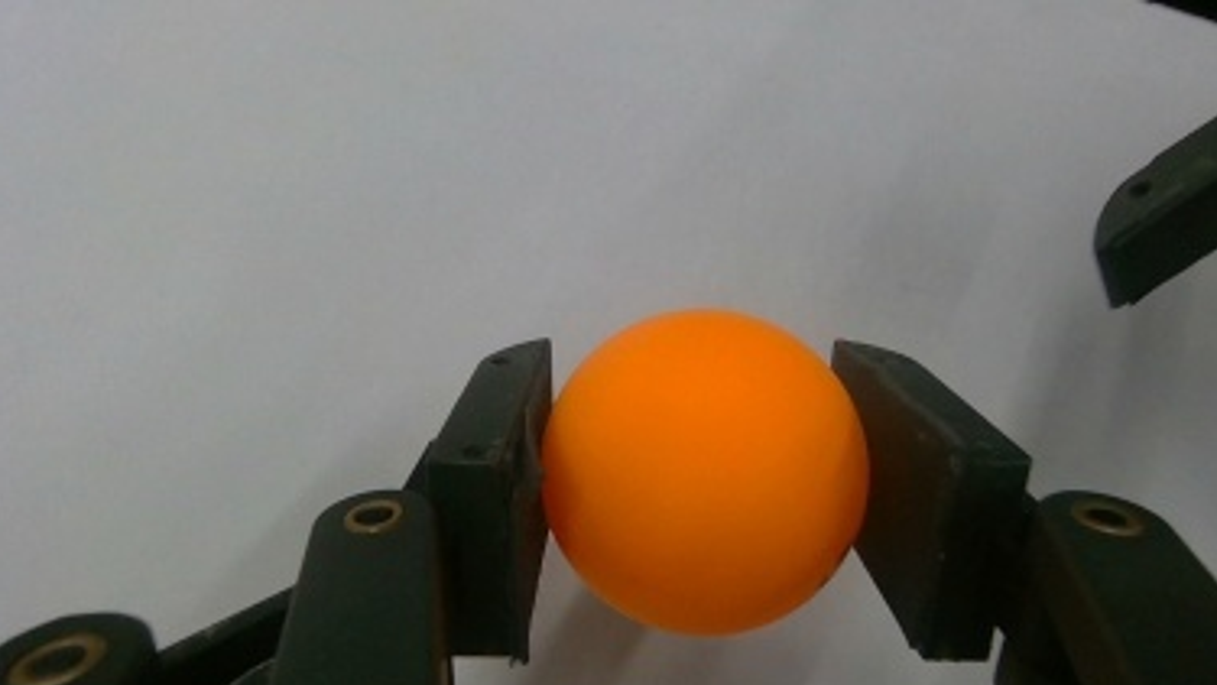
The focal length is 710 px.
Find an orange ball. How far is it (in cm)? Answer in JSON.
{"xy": [702, 436], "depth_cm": 7.6}
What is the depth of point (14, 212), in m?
0.157
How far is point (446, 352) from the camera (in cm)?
14.9
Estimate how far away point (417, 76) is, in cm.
19.2
